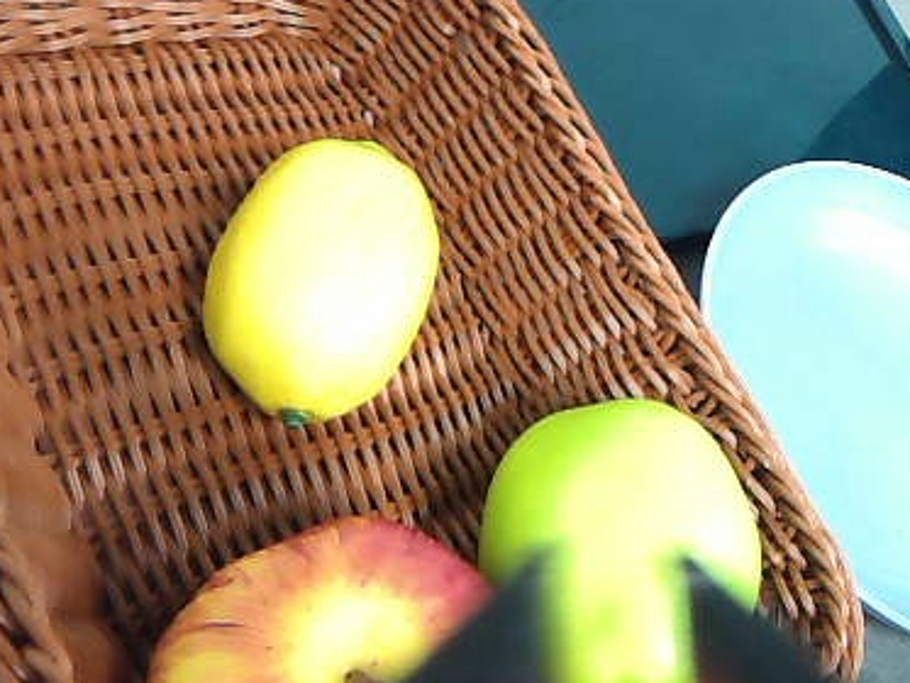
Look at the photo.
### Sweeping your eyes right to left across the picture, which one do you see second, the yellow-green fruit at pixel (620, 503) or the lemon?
the lemon

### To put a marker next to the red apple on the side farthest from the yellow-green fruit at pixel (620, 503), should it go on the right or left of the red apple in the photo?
left

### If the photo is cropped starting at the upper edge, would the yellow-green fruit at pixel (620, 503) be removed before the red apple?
yes

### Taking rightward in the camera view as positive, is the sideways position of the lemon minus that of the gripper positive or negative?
negative

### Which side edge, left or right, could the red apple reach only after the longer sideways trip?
right

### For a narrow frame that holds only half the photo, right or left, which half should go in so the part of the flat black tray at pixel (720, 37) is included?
right

